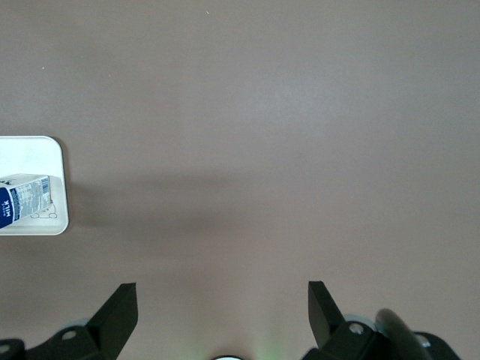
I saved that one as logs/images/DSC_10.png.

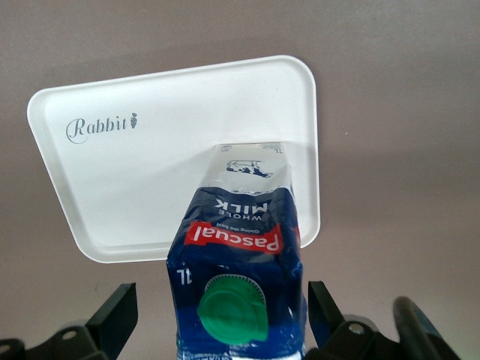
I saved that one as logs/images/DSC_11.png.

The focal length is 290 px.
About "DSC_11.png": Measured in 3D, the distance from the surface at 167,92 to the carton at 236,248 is 20.9 centimetres.
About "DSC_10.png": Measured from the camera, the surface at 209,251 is 66.0 centimetres away.
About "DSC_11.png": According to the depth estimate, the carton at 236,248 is 15.5 centimetres from the camera.
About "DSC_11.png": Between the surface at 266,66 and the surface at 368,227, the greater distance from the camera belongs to the surface at 368,227.
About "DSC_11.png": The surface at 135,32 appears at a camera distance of 28.5 centimetres.
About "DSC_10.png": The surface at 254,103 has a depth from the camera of 60.5 centimetres.
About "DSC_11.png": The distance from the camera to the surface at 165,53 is 29.1 centimetres.
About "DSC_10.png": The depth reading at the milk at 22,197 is 55.1 centimetres.
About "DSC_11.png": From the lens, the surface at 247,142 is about 31.6 centimetres away.
